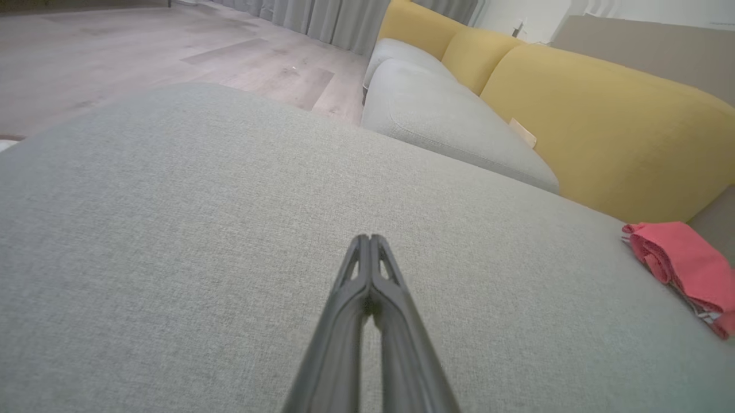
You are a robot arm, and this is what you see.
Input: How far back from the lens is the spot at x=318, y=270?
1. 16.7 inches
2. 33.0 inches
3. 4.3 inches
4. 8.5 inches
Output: 4
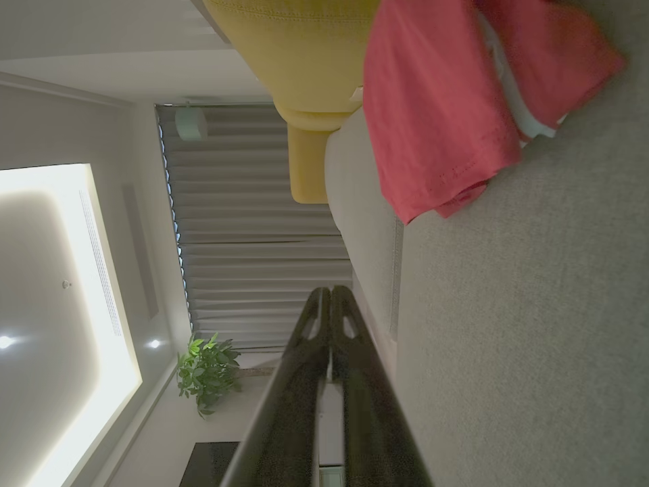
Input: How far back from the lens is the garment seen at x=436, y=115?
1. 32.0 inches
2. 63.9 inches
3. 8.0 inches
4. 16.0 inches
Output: 3
